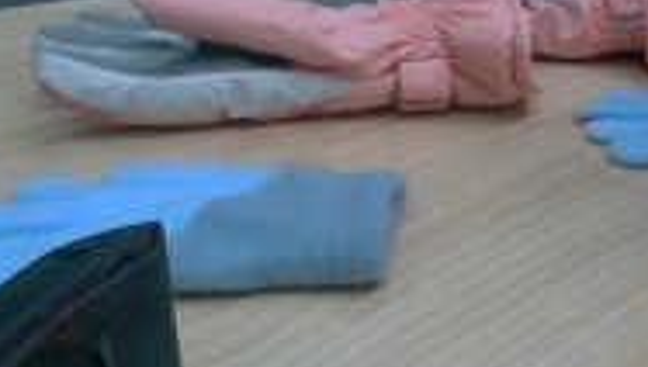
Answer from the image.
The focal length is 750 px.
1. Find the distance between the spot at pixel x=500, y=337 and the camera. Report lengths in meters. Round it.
Looks like 0.20 meters.
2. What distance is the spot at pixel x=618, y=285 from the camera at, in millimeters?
Around 216 millimeters.
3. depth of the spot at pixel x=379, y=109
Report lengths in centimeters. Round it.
Approximately 34 centimeters.
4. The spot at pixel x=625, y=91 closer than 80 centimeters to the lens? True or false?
true
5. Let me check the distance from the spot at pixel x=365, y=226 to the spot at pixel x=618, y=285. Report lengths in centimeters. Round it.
Best guess: 8 centimeters.
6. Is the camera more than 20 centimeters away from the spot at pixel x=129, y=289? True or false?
false
